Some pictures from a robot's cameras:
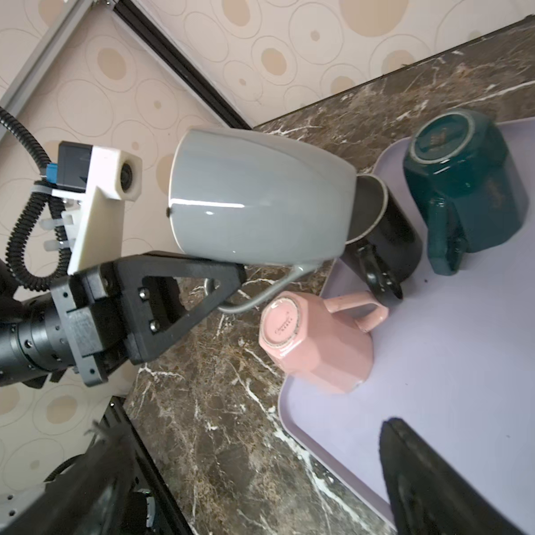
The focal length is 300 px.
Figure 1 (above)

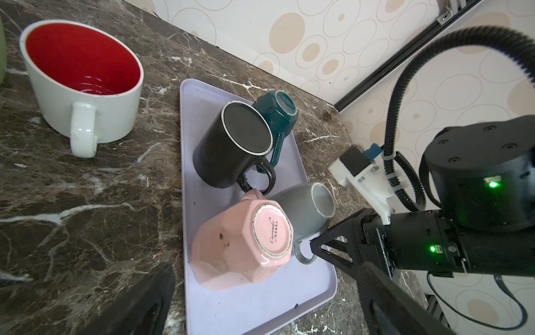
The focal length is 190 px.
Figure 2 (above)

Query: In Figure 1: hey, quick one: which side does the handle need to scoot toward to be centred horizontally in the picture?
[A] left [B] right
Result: [A] left
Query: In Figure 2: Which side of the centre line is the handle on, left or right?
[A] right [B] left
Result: [B] left
